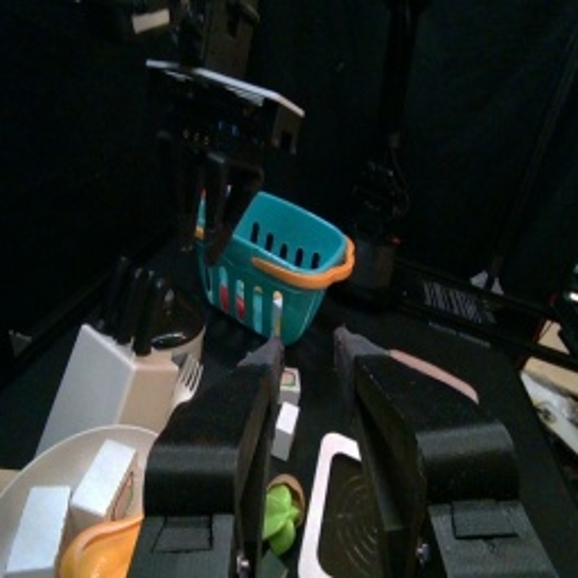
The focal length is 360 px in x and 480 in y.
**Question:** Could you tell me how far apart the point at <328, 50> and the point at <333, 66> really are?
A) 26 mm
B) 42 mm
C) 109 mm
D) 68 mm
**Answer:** A) 26 mm

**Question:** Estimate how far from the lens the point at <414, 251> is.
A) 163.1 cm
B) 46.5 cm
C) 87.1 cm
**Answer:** C) 87.1 cm

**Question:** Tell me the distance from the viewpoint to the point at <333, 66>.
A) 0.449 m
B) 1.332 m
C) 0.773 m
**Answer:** C) 0.773 m

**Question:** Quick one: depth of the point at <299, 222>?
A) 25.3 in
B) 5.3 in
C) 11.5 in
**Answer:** A) 25.3 in

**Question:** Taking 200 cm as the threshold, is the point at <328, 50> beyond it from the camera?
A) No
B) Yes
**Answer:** A) No

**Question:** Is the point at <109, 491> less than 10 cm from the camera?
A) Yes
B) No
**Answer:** B) No

